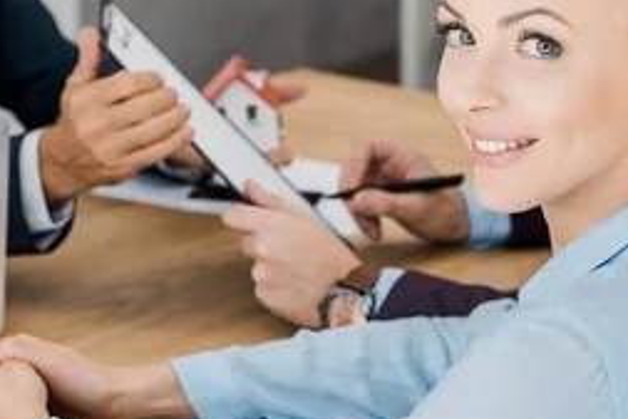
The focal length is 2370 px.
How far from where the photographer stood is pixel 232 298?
2446mm

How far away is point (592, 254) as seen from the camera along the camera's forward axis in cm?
169

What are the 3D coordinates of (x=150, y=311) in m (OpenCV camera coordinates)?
(-0.17, 0.10, 2.39)

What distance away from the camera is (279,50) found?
5.81 m

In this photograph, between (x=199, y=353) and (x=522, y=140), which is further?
(x=199, y=353)

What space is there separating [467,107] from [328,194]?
3.23 feet

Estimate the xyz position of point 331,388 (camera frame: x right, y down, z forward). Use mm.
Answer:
(15, 155, 2055)

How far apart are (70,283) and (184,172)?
38 cm

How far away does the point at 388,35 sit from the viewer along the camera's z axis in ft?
20.3

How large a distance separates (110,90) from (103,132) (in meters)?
0.04

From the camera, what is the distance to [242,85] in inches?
113

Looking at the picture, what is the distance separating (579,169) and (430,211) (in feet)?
2.94

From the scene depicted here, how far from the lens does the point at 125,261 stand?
2.55 m

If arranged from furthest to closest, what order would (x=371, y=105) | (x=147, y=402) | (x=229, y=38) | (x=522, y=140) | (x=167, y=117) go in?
(x=229, y=38) → (x=371, y=105) → (x=167, y=117) → (x=147, y=402) → (x=522, y=140)

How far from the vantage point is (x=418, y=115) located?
3.13m

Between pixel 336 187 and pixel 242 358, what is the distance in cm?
74

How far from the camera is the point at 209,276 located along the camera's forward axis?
2510 mm

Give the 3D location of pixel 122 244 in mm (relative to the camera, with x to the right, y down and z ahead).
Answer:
(-211, 38, 2612)

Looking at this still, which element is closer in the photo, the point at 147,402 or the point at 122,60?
the point at 147,402

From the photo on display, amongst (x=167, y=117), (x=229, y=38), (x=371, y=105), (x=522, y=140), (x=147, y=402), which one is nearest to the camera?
(x=522, y=140)

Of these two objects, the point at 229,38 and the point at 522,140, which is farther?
the point at 229,38

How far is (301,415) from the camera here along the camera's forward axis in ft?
6.73

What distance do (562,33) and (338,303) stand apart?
2.35 feet
